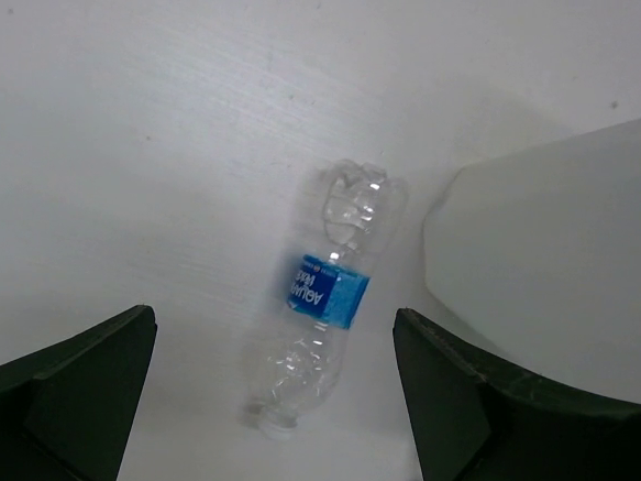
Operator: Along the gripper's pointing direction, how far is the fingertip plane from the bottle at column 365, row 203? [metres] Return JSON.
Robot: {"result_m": 0.200}
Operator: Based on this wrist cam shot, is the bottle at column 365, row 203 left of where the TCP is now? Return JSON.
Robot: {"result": false}
